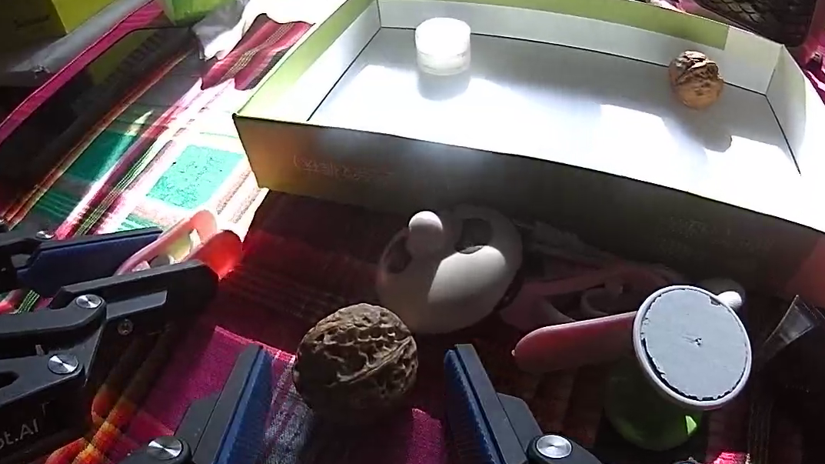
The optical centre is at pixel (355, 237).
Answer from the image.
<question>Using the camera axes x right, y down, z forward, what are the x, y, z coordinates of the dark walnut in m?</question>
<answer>(0.001, 0.029, 0.109)</answer>
